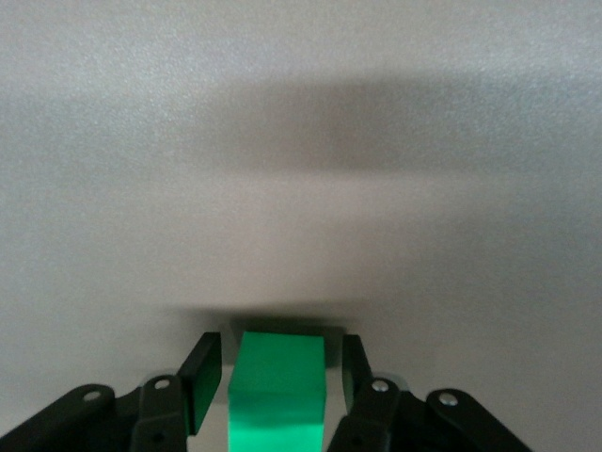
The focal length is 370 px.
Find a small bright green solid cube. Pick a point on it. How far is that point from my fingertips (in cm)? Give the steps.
Where the fingertips would meet: at (280, 367), depth ≈ 16.4 cm
Small bright green solid cube: at (277, 386), depth ≈ 12.8 cm
Ahead = object depth - fingertip depth = 12.8 - 16.4 = -3.6 cm
Right of the fingertips ≈ 0.1 cm
Down from the fingertips ≈ -0.7 cm
Straight-line distance = √(ahead² + right² + down²) = √((-3.6)² + 0.1² + (-0.7)²) = 3.7 cm
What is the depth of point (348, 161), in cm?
13.6
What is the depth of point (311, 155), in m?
0.135
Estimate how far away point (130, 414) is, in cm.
10.8
